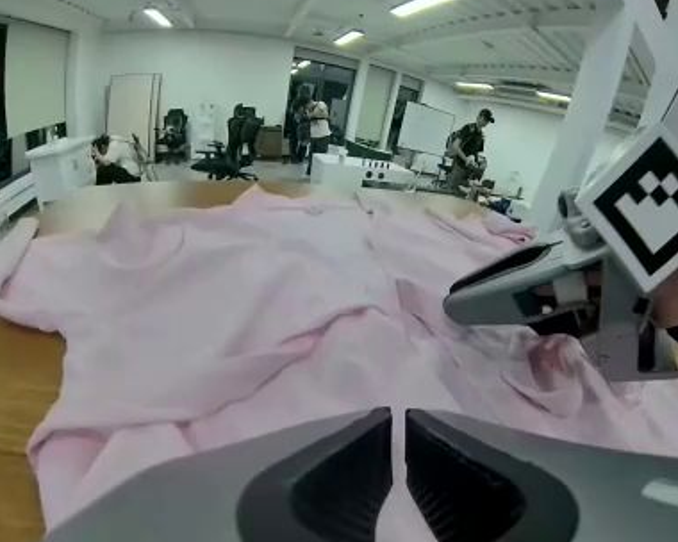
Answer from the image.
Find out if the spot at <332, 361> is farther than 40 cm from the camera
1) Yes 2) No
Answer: 2) No
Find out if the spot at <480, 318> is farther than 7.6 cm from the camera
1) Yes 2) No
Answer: 1) Yes
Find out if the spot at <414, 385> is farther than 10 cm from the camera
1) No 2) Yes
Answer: 2) Yes
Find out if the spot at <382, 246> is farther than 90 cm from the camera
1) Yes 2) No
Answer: 2) No
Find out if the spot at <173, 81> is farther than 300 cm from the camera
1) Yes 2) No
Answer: 1) Yes
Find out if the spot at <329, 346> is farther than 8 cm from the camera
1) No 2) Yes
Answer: 2) Yes
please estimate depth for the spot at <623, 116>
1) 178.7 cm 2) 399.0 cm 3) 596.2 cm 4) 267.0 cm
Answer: 4) 267.0 cm
